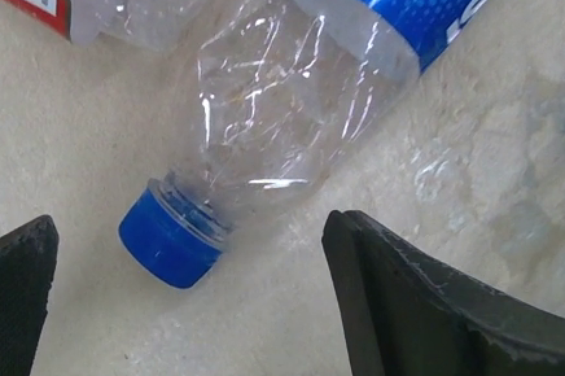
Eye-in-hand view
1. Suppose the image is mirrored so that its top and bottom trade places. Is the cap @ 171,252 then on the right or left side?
left
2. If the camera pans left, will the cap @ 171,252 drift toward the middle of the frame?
yes
